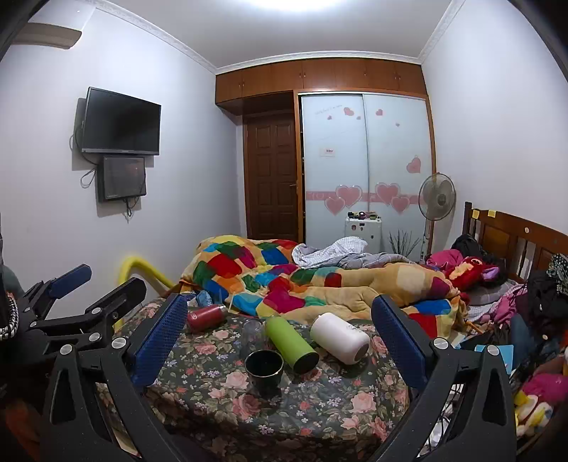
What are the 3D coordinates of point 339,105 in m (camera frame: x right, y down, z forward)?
(0.669, -1.390, 2.003)

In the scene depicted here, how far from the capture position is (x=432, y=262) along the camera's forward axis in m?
1.21

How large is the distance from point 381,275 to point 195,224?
1879 millimetres

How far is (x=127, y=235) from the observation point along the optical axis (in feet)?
4.28

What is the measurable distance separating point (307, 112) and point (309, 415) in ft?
8.16

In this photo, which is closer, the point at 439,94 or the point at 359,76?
the point at 439,94

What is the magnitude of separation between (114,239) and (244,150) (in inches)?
90.26

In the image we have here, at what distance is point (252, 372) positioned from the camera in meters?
0.36

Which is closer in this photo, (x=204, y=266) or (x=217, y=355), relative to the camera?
(x=217, y=355)

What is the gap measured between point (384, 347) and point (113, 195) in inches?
61.78

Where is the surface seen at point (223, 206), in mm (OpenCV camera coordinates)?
(-686, -367, 2758)

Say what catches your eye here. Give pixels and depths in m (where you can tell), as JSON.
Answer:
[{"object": "red bottle", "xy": [206, 317], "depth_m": 0.572}, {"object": "green bottle", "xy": [291, 341], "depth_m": 0.449}, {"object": "clear glass", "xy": [253, 336]}, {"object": "black cup", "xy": [263, 366], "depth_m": 0.384}, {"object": "patchwork quilt", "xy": [320, 281], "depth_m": 0.992}, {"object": "white bottle", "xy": [340, 338], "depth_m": 0.424}]

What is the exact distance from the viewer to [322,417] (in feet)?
0.97

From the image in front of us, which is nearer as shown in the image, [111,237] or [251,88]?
[111,237]

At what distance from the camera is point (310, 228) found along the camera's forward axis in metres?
2.41

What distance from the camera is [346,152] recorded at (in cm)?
211.7

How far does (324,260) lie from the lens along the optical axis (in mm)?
1132

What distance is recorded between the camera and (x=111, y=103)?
3.008 feet
